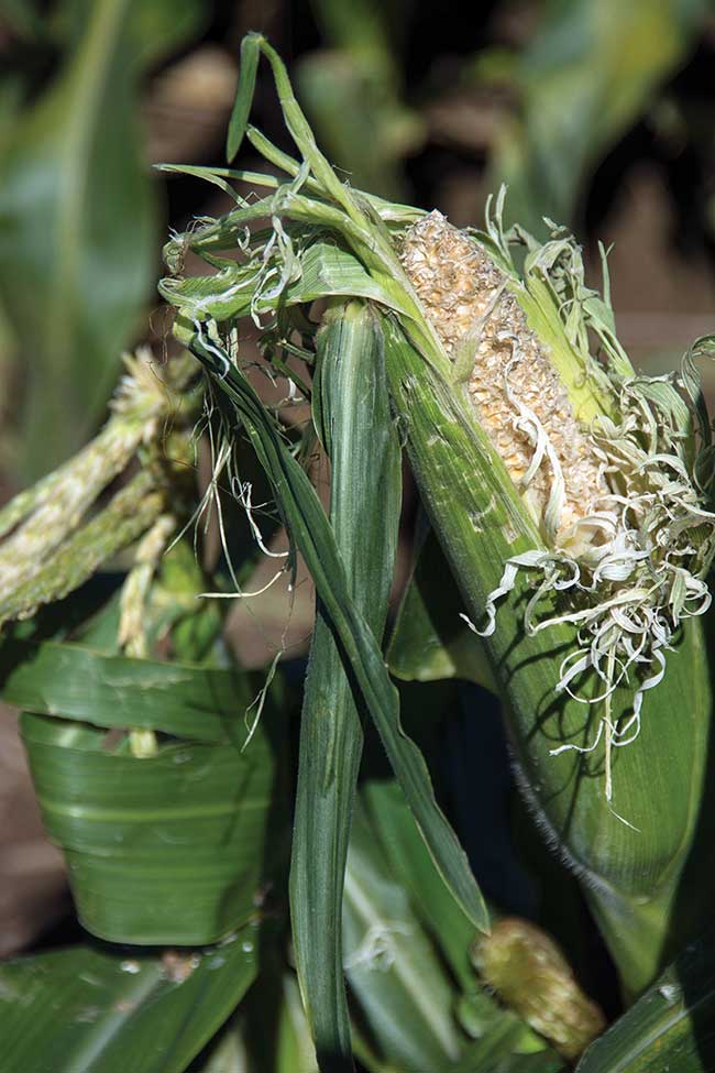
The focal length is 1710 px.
<question>Which of the two, the corn leaf @ <329, 677> or pixel <206, 787>, is further from the camera?</question>
<answer>pixel <206, 787></answer>
<question>What's the range from the camera to pixel <355, 318> in centimeters?</question>
<answer>approx. 54.9 cm</answer>
<question>Pixel <241, 308> is how far from the camera in centimeters?</question>
<answer>approx. 55.8 cm</answer>
<question>Is the gap between the camera and pixel <696, 869> smaller than 30 cm? (yes/no)</question>
<answer>no</answer>
<question>I'm wondering how far pixel <206, 787> is from the corn leaf @ <329, 677>. I need it in centimeters.</question>
<answer>approx. 18.4 cm</answer>
